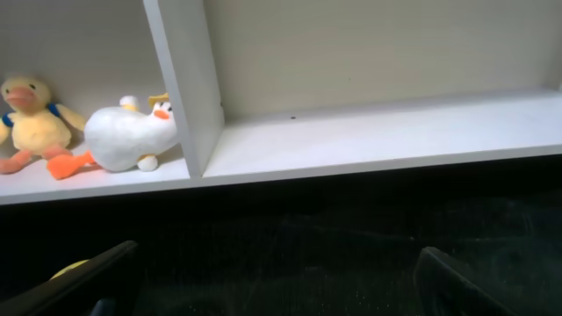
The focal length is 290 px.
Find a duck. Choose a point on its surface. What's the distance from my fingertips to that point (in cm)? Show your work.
Where the fingertips would meet: pixel (280, 249), depth ≈ 9.9 cm
Duck: pixel (127, 135), depth ≈ 31.7 cm
Forward = object depth - fingertip depth = 31.7 - 9.9 = 21.8 cm
Right of the fingertips ≈ -16.8 cm
Down from the fingertips ≈ -5.8 cm
Total distance = √(forward² + right² + down²) = √(21.8² + (-16.8)² + (-5.8)²) = 28.1 cm
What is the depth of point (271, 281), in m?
0.29
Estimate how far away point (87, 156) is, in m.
0.34
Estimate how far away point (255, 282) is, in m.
0.29
